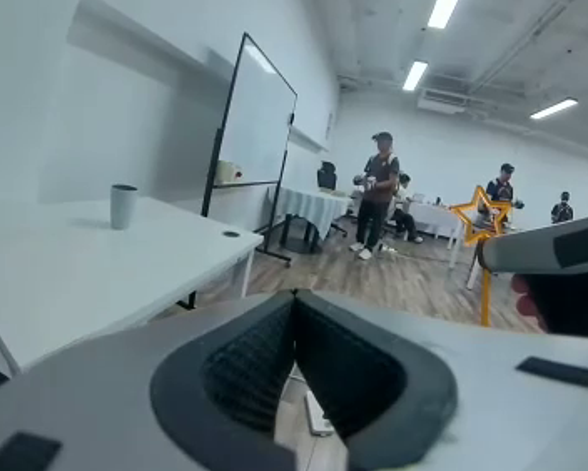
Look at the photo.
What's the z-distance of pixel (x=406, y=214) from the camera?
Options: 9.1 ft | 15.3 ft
15.3 ft
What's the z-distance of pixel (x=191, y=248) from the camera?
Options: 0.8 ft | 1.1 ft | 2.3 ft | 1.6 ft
2.3 ft
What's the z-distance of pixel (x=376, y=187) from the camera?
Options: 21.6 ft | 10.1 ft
10.1 ft
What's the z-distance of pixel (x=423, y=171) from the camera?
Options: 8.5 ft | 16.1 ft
16.1 ft
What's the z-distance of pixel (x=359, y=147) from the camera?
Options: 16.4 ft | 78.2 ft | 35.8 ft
16.4 ft
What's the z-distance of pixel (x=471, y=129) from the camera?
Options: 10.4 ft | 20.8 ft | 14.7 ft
14.7 ft
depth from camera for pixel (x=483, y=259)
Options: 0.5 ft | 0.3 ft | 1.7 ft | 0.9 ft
0.5 ft
